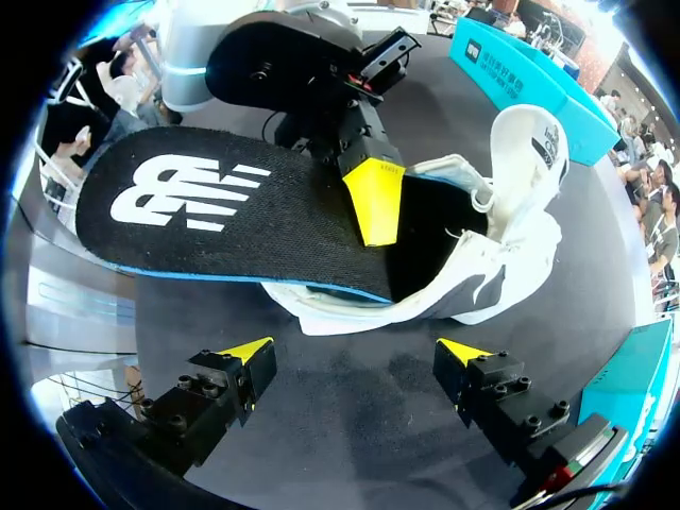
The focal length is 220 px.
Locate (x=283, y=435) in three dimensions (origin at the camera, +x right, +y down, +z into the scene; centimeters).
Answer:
(-7.3, 17.7, 16.8)

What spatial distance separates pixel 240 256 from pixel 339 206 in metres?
0.049

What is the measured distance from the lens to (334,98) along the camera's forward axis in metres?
0.100

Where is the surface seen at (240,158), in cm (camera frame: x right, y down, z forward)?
(-4.2, -3.8, 6.9)

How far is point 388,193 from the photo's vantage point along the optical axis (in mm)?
99

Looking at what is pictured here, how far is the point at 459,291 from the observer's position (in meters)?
0.116

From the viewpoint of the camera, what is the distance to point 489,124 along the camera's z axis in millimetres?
275

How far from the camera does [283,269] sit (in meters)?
0.072

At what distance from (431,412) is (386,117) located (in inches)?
14.63

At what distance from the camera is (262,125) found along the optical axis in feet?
0.899

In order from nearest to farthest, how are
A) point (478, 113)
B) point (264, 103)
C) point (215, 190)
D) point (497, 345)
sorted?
point (215, 190) < point (264, 103) < point (497, 345) < point (478, 113)

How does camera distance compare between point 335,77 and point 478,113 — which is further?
point 478,113

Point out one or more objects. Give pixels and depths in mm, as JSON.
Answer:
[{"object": "insole", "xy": [223, 207], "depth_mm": 62}]

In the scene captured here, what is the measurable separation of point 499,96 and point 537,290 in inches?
14.19

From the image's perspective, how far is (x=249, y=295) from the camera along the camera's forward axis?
20.8 cm

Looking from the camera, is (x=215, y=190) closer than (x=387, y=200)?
Yes

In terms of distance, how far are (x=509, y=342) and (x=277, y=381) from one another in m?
0.245

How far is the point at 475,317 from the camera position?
18.2 centimetres
